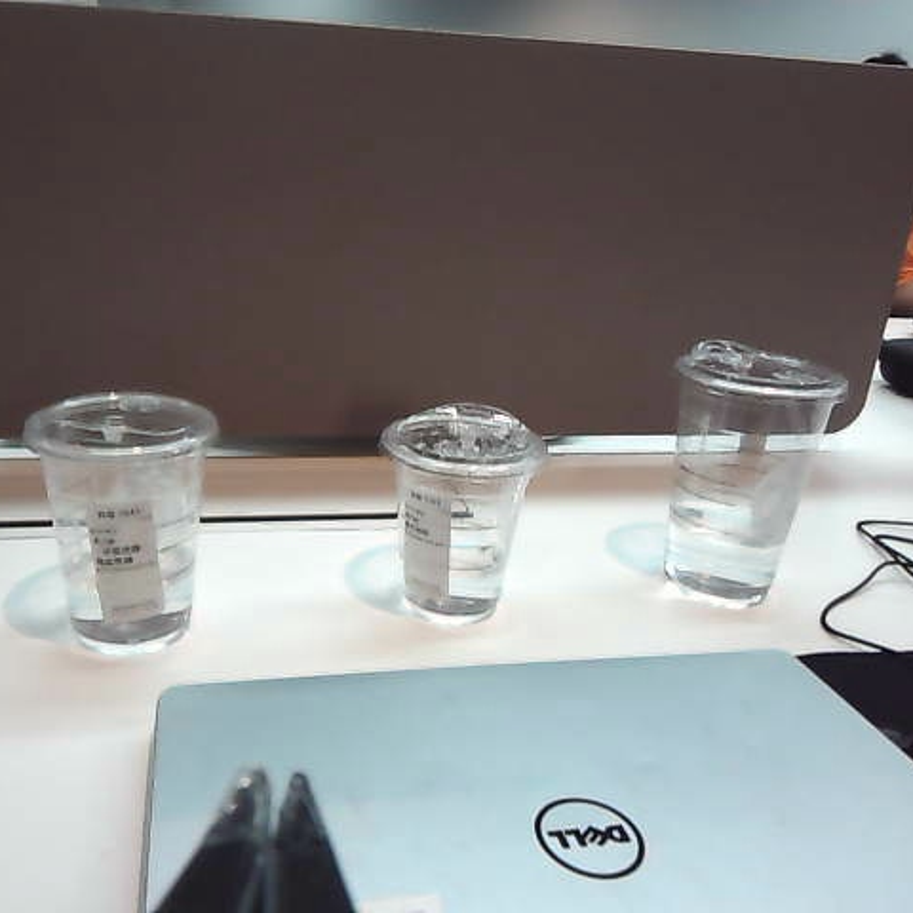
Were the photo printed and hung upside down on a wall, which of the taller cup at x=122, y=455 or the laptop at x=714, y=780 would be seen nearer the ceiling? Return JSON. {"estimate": "the laptop"}
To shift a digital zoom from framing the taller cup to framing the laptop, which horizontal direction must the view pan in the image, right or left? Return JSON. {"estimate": "right"}
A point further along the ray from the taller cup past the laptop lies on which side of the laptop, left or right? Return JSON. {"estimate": "right"}
